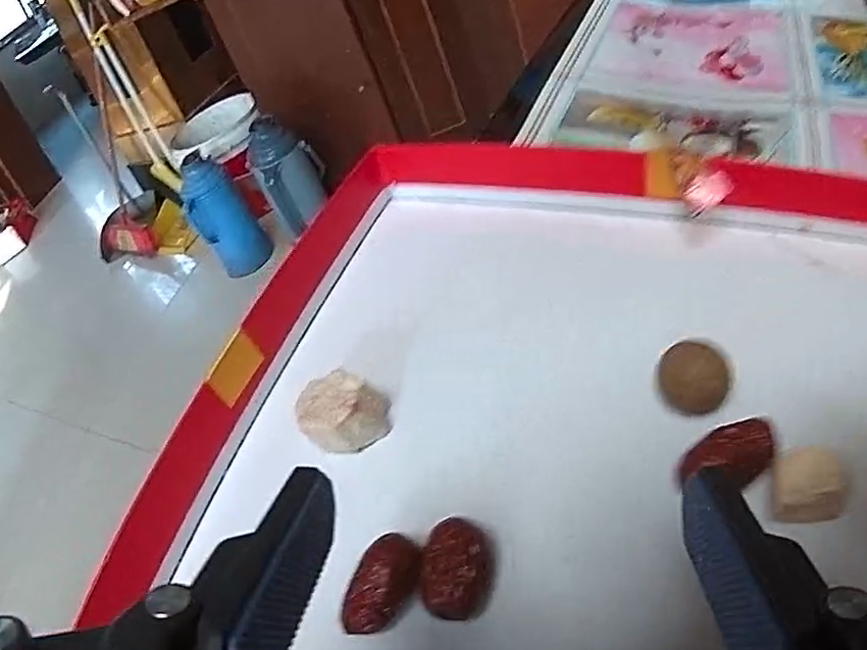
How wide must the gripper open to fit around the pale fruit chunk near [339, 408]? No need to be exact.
approx. 29 mm
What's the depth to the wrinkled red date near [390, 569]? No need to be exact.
approx. 158 mm
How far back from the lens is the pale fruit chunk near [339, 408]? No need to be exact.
approx. 193 mm
